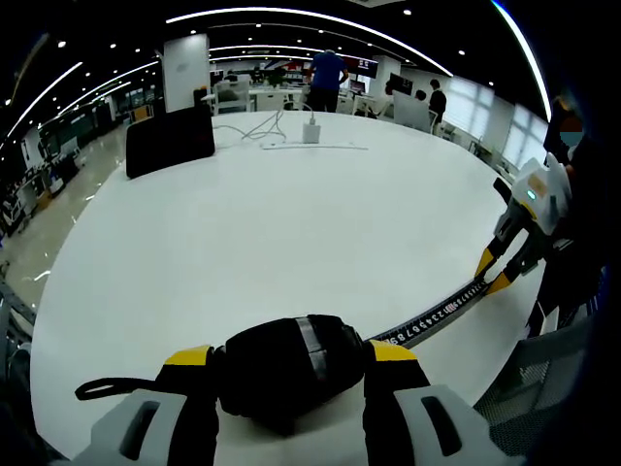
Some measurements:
How far does the surface at 373,227 sit from the surface at 256,274?

~6.6 inches

Say which is more distant from the camera: the surface at 441,209 or the surface at 358,163.

the surface at 358,163

what depth is the surface at 256,274 at

~8.1 inches

What depth does the camera see the surface at 448,125 at?

~148.0 inches

depth of the surface at 404,284

~8.2 inches

What's the z-distance of the surface at 373,227 from the camera?

~10.7 inches

Say the depth of the surface at 375,284.

~8.1 inches

